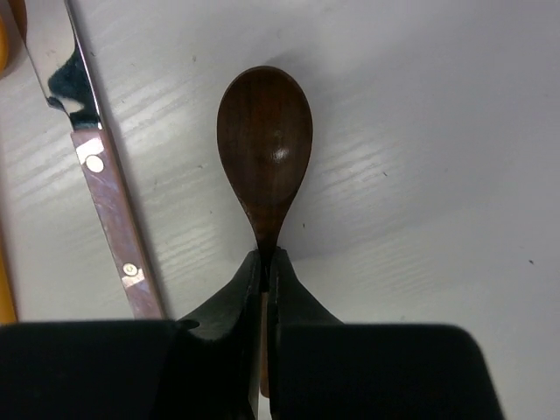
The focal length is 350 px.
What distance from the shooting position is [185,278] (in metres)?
0.154

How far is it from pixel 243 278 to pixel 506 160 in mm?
111

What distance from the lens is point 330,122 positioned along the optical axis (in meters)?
0.126

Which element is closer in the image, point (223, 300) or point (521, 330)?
point (223, 300)

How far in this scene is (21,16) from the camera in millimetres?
107

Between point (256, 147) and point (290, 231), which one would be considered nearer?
point (256, 147)

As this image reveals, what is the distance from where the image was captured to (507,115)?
0.417 feet

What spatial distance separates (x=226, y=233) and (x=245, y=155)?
4.2 cm

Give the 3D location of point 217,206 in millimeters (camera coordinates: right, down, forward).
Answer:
(-26, -3, 139)

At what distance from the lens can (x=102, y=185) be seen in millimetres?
132

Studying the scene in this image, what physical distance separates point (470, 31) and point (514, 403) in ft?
0.673

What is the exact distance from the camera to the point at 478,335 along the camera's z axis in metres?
0.174

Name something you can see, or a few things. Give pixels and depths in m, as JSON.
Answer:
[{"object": "dark brown wooden spoon", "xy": [264, 140], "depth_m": 0.112}, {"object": "brown handle", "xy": [105, 188], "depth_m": 0.132}]

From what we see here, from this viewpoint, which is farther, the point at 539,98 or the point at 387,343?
the point at 539,98

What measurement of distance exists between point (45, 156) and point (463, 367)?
14.7 cm

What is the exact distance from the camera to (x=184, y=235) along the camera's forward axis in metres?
0.144

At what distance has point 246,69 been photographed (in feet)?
0.386

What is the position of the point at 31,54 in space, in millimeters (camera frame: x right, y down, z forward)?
(-83, -52, 113)
